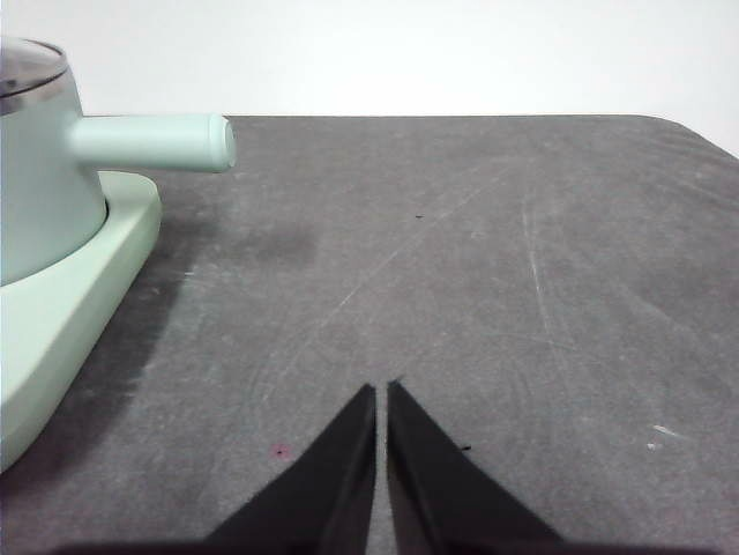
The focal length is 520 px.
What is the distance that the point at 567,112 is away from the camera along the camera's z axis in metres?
0.710

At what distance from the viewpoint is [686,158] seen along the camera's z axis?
23.10 inches

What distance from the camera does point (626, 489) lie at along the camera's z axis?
237 mm

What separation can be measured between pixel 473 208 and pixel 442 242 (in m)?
0.070

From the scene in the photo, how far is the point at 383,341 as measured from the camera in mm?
318

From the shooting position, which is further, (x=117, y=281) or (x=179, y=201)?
(x=179, y=201)

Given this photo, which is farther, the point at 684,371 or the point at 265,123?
the point at 265,123

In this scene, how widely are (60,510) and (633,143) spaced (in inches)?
25.56

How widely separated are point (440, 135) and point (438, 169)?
10.8cm

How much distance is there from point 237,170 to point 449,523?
1.670ft

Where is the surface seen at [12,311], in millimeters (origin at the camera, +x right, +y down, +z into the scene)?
(-173, 17, 247)

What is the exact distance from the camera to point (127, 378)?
289 millimetres

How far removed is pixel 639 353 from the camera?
313mm

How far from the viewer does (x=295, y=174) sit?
53.1 centimetres

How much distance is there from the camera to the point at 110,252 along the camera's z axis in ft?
0.966

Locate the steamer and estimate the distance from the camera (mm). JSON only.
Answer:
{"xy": [40, 174], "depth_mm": 262}

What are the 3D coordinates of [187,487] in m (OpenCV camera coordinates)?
(-0.086, 0.095, 0.234)

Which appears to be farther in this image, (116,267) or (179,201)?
(179,201)
